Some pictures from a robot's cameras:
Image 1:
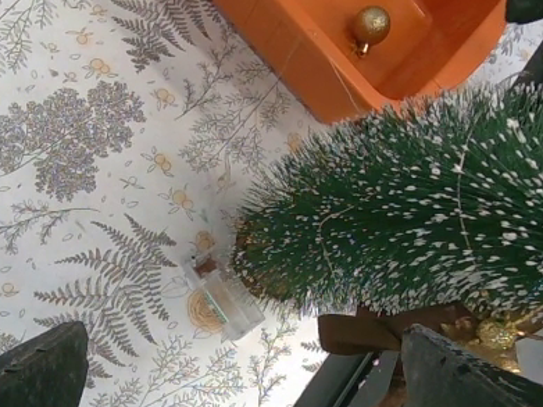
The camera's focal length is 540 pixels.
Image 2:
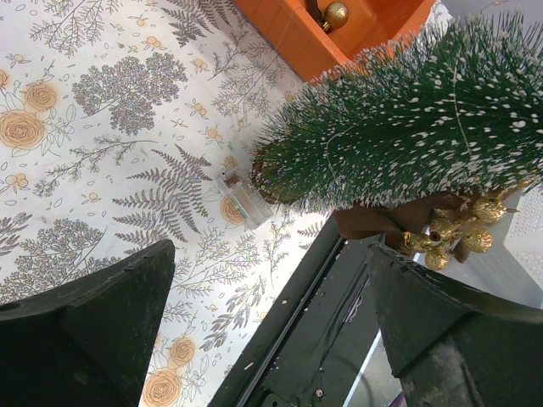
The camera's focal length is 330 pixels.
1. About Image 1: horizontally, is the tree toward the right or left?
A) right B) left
A
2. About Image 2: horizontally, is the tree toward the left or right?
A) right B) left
A
